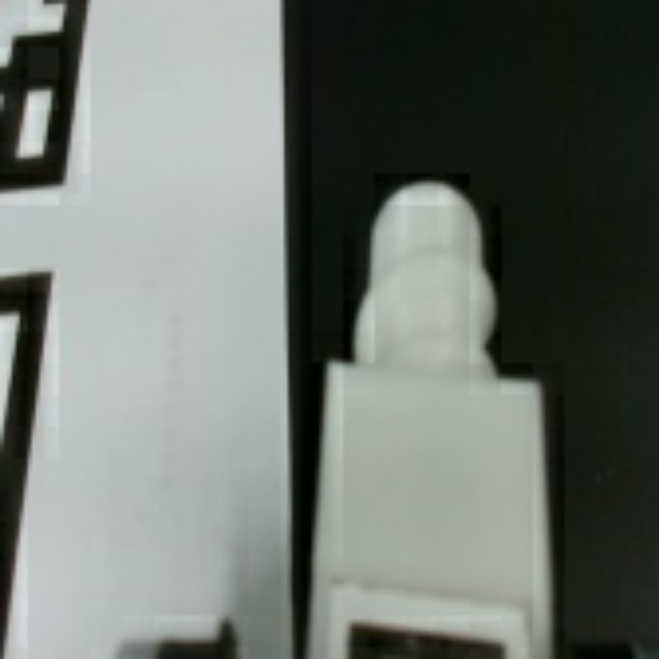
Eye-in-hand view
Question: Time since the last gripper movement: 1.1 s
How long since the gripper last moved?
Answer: 1.1 s

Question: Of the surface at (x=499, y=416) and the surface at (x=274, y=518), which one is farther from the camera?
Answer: surface at (x=274, y=518)

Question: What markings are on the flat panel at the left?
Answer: It has thick black, angular, blocky markings on a white background.

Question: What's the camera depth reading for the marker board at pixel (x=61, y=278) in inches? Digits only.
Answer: 5.4

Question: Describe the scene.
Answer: A white block-like piece with a rounded, bumpy end lies against a black background. To its left is a flat white panel with bold black markings. The image is blurry, and dark shapes show along the bottom edge.

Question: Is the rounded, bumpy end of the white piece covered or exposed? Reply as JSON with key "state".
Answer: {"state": "exposed"}

